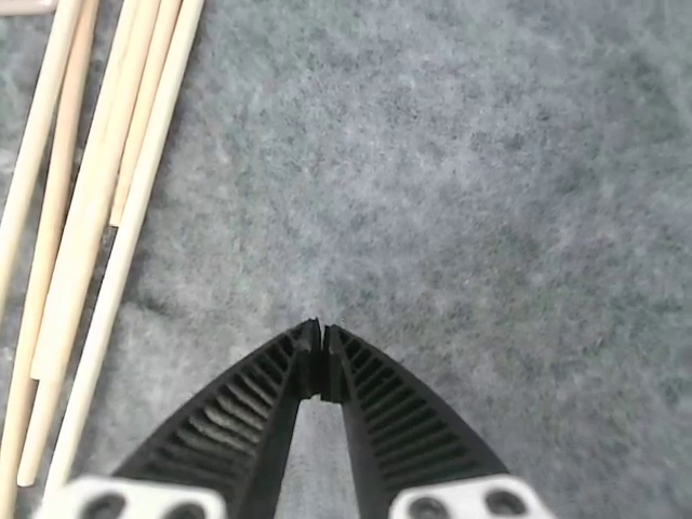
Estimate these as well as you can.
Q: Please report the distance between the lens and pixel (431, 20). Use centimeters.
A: Roughly 14.8 centimeters.
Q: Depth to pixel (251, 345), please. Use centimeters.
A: Its depth is about 14.7 centimeters.
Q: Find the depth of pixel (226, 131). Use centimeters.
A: Somewhere near 15.2 centimeters.
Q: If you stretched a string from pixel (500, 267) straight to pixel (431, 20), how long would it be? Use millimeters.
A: Around 78 millimeters.
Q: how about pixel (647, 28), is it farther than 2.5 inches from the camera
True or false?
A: True.
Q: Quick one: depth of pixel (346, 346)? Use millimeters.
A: 121 millimeters.
